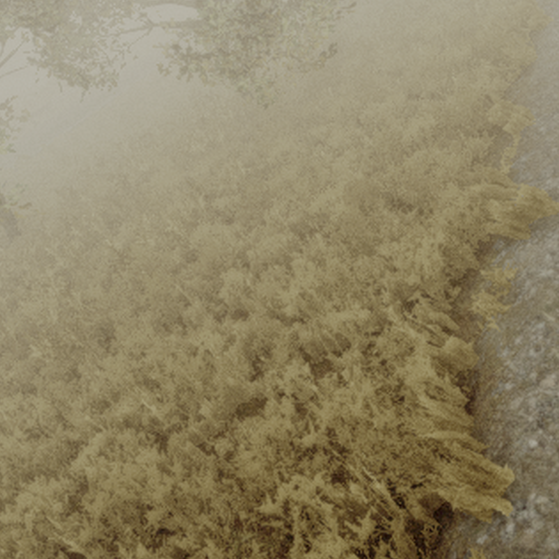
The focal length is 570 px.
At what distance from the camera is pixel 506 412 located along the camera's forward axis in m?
3.95

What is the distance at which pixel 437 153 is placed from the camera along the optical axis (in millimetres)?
7232

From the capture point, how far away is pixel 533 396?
12.7 feet

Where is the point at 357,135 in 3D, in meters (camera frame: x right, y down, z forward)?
(1.30, -2.43, 9.20)

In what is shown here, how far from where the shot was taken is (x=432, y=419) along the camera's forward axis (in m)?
4.28

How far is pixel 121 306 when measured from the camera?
8.08 m

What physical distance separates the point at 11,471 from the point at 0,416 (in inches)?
39.0

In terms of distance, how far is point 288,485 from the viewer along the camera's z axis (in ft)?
13.8

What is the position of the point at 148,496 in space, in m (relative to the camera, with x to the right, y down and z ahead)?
(-1.05, 1.65, 4.92)

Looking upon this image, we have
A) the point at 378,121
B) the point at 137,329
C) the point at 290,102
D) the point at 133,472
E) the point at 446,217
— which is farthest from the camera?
the point at 290,102

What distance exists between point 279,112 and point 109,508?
8.63 meters

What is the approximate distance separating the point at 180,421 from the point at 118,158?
1151cm

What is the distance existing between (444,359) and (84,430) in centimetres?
388

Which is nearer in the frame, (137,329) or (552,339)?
(552,339)

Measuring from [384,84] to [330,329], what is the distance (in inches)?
245

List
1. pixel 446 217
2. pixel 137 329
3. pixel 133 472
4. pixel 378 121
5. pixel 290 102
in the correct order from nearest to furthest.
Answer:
pixel 133 472
pixel 446 217
pixel 137 329
pixel 378 121
pixel 290 102

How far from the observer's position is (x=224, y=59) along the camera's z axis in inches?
422

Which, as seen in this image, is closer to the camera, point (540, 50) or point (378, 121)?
point (540, 50)

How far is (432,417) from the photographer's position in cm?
429

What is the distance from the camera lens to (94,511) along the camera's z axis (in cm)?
493

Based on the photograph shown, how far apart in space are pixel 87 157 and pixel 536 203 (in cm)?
1480

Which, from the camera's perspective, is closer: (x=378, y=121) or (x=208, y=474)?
(x=208, y=474)

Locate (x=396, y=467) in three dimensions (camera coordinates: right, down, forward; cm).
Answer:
(77, 119, 412)
